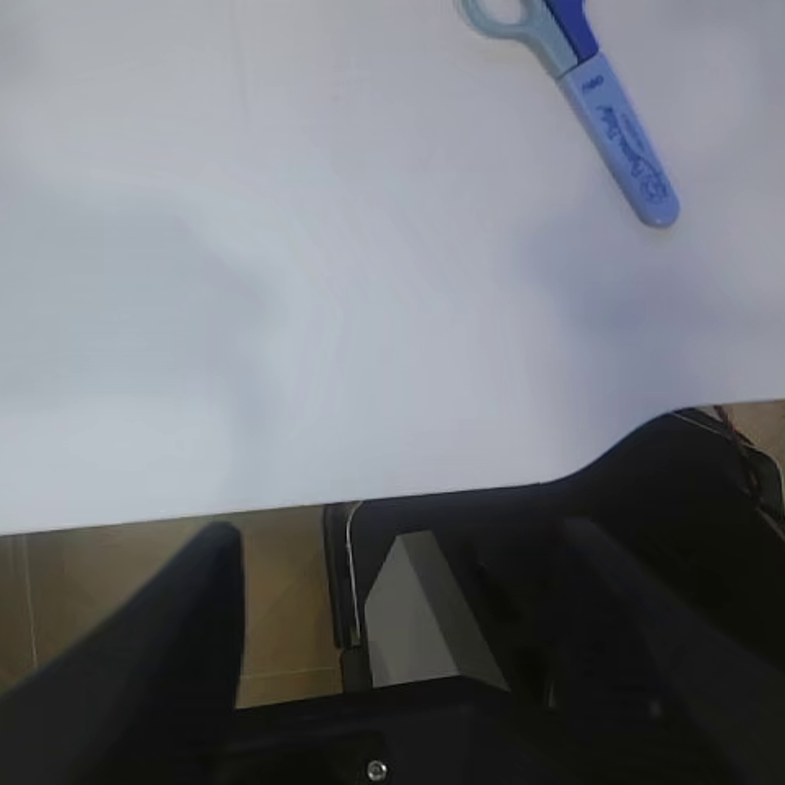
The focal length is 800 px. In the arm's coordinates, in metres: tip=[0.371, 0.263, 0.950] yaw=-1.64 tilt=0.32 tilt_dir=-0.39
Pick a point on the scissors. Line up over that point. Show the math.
Scissors: pixel (551, 25)
Going straight down, the gripper lands at: (340, 419)
Offset right in the picture: about 0.076 m
Offset up in the picture: about 0.146 m
Picture right, in the arm's axes = (cos(yaw), sin(yaw)) = (cos(-1.64), sin(-1.64)) = (-0.069, -0.998)
Picture up, in the arm's axes = (-sin(yaw), cos(yaw)) = (0.998, -0.069)
Move = offset right * picture right + offset up * picture up = 0.076 * (-0.069, -0.998) + 0.146 * (0.998, -0.069) = (0.140, -0.086) m
Goal = tip + move = (0.371, 0.263) + (0.140, -0.086) = (0.511, 0.177) m
Distance to move = sqrt(0.140^2 + (-0.086)^2) = 0.164 m
Lined up already (within 0.02 m)? 0.164 >= 0.02, so no
